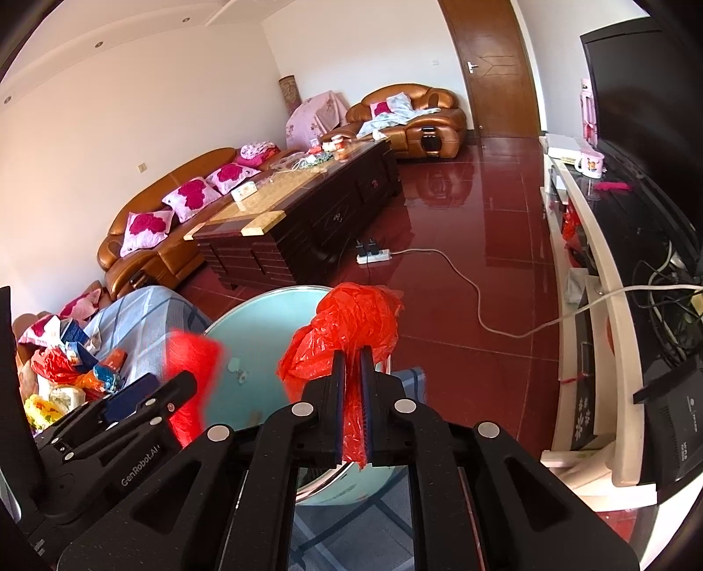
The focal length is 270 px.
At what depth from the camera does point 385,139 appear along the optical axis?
65.50 inches

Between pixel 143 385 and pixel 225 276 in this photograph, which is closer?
pixel 143 385

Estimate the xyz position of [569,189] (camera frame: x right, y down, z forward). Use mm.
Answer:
(675, -304, 581)

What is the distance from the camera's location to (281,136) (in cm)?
348.2

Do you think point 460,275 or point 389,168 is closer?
point 460,275

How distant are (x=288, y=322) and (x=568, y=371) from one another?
2.257ft

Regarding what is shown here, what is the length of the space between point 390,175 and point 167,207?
203.3 centimetres

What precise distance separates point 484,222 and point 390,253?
1.895ft

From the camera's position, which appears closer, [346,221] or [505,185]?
[346,221]

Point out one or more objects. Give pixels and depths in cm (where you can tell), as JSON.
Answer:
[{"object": "red plastic bag", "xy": [352, 325], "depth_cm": 12.4}, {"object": "TV stand", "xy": [586, 276]}]

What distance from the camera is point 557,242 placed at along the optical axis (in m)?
0.856

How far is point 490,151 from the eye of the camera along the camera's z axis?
230.2cm

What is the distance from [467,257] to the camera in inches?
45.91

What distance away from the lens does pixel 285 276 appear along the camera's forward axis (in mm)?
1159

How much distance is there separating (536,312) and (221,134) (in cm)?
361.8

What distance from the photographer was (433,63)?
2.343m

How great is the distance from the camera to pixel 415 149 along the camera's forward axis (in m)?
2.277

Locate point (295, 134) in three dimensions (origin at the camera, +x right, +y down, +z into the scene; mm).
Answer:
(-705, -2080, 3203)
